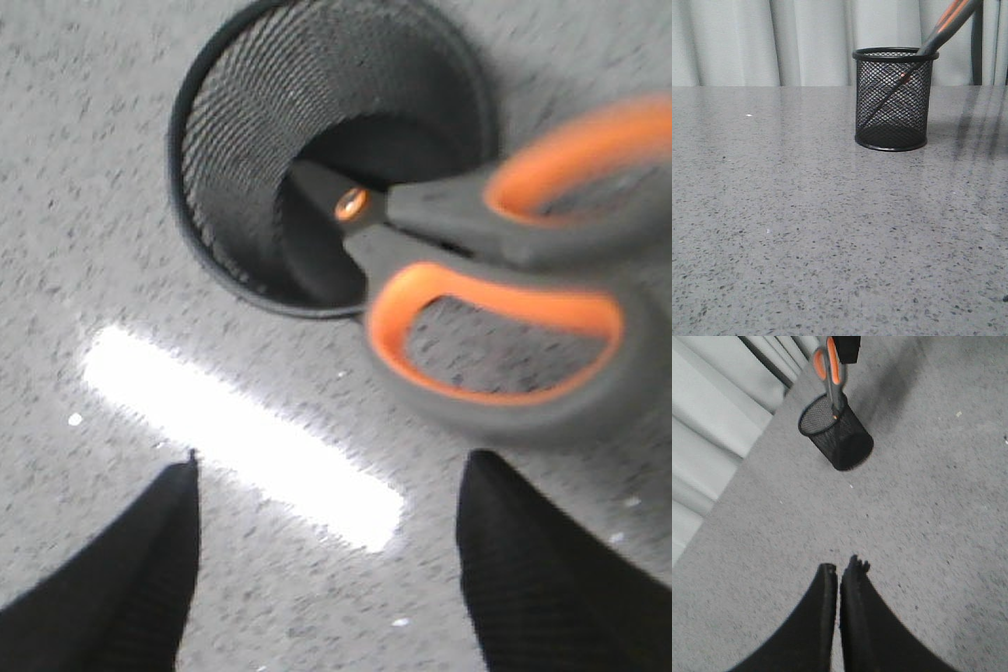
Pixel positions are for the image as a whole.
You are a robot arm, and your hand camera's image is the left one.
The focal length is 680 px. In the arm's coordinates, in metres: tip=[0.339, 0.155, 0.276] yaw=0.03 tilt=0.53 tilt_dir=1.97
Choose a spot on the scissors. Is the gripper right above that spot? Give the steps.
Scissors: at (511, 303)
Where the gripper would land: (416, 450)
Offset right in the picture ≈ 0.034 m
Offset up in the picture ≈ 0.042 m
Picture right, in the arm's axes = (cos(yaw), sin(yaw)) = (cos(0.03), sin(0.03)) = (1.000, 0.030)
Picture up, in the arm's axes = (-sin(yaw), cos(yaw)) = (-0.030, 1.000)
Move = offset right × picture right + offset up × picture up = 0.034 × (1.000, 0.030) + 0.042 × (-0.030, 1.000) = (0.033, 0.043) m
Target = tip + move = (0.339, 0.155) + (0.033, 0.043) = (0.372, 0.198) m
Distance to move = √(0.033² + 0.043²) = 0.054 m
Lined up (within 0.02 m)? 0.054 ≥ 0.02, so no
